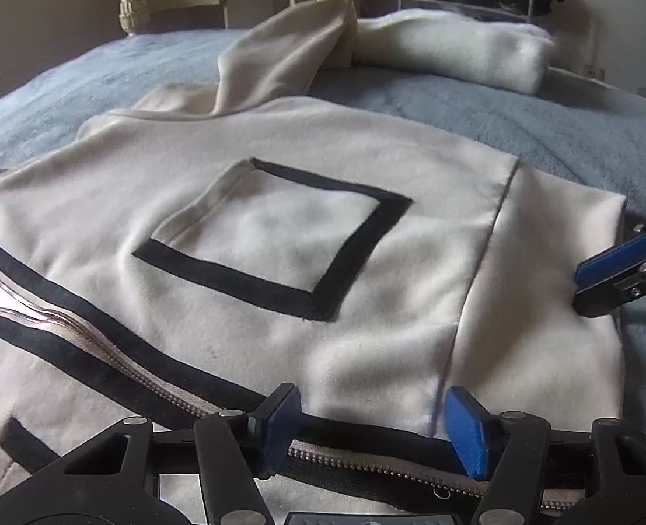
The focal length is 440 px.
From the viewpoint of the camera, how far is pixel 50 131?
44.0 cm

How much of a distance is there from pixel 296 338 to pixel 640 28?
1.691 meters

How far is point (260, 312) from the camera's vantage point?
198mm

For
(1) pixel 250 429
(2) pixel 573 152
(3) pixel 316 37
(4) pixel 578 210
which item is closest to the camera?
(1) pixel 250 429

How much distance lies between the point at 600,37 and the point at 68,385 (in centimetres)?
172.7

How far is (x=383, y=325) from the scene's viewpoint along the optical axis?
0.621ft

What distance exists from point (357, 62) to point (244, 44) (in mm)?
153

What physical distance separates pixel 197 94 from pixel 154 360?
27.4 cm

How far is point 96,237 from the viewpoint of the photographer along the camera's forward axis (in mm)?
251

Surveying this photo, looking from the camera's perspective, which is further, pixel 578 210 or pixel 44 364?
pixel 578 210

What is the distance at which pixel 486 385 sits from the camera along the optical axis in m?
0.165

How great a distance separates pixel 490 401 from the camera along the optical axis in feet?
0.522

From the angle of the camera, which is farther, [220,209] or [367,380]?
[220,209]

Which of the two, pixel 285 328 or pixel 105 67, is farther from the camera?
pixel 105 67

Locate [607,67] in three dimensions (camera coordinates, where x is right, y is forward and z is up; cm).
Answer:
(100.4, 124.1, 74.1)

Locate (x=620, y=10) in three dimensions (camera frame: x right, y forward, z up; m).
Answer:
(1.003, 1.094, 0.926)

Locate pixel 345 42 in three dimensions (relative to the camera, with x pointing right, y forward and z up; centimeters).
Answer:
(2.1, 48.4, 26.6)

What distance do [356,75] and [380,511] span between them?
453 mm

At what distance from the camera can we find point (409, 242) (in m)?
0.228

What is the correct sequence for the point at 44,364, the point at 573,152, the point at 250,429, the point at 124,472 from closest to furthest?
the point at 124,472, the point at 250,429, the point at 44,364, the point at 573,152

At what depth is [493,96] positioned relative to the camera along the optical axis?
422mm

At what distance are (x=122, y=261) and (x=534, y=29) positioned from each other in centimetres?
58.1

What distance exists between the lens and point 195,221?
0.253m
